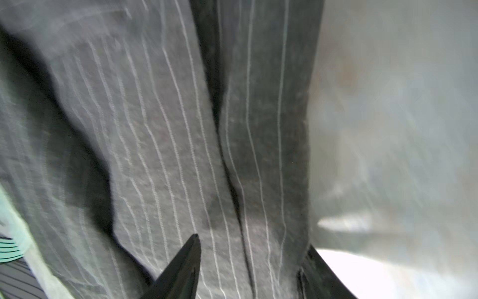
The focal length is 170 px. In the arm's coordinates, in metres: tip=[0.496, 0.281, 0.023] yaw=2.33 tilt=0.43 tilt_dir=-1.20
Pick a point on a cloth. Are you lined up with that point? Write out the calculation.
Cloth: at (153, 97)
Going straight down, the gripper lands at: (242, 243)
Error right in the picture ≈ -0.045 m
Error up in the picture ≈ 0.073 m
Picture right, in the arm's axes = (cos(yaw), sin(yaw)) = (cos(2.33), sin(2.33)) = (-0.688, 0.725)
Picture up, in the arm's axes = (-sin(yaw), cos(yaw)) = (-0.725, -0.688)
Move = error right * picture right + error up * picture up = -0.045 * (-0.688, 0.725) + 0.073 * (-0.725, -0.688) = (-0.022, -0.083) m
Target = tip + move = (0.496, 0.281) + (-0.022, -0.083) = (0.474, 0.198) m
Distance to move = sqrt((-0.022)^2 + (-0.083)^2) = 0.086 m
Lined up (within 0.02 m)? 0.086 >= 0.02, so no
